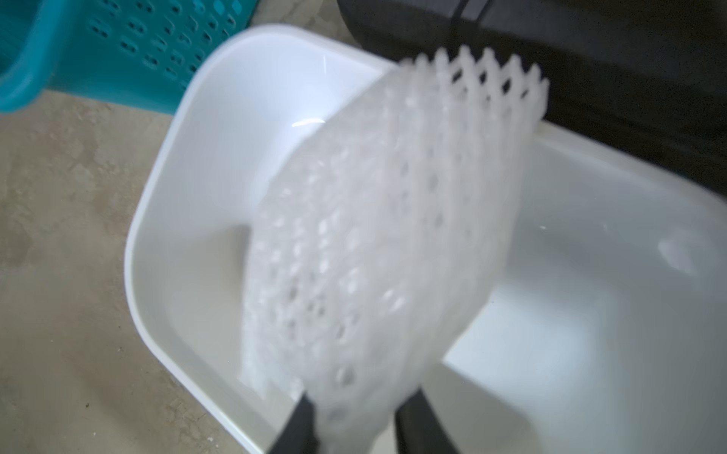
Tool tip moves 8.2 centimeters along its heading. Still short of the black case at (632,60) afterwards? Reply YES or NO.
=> NO.
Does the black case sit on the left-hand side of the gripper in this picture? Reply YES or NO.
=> NO.
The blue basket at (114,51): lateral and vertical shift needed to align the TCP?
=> Left 12.5 centimeters and up 10.4 centimeters.
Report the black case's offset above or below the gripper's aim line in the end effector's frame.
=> Up 9.6 centimeters.
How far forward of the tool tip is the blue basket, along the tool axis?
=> 8.6 centimeters.
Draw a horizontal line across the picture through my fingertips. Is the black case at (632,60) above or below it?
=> Above.
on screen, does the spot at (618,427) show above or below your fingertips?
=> Below.
